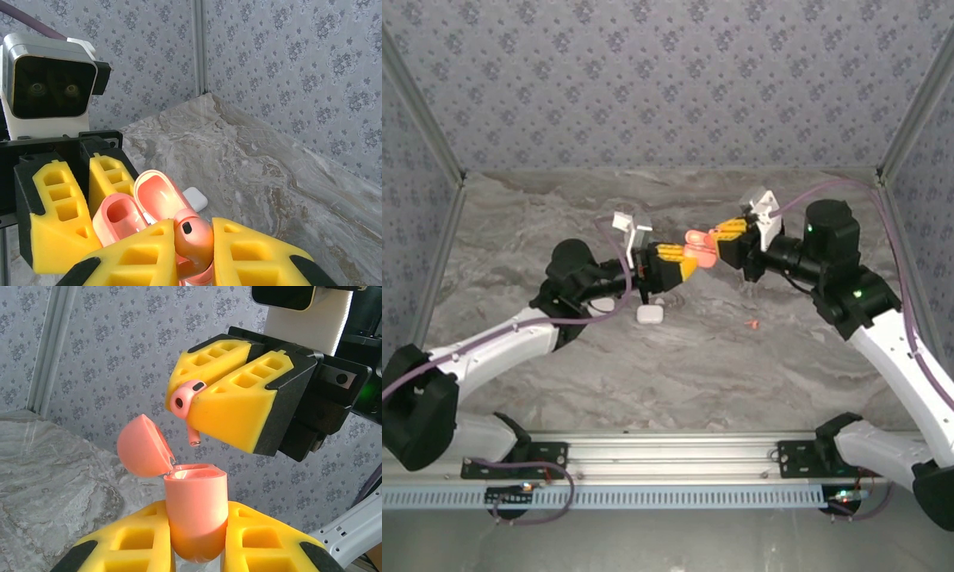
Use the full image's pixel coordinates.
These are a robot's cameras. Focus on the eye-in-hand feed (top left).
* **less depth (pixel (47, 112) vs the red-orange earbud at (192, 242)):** the red-orange earbud at (192, 242)
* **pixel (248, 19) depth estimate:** 65.2 cm
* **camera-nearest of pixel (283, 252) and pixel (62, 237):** pixel (283, 252)
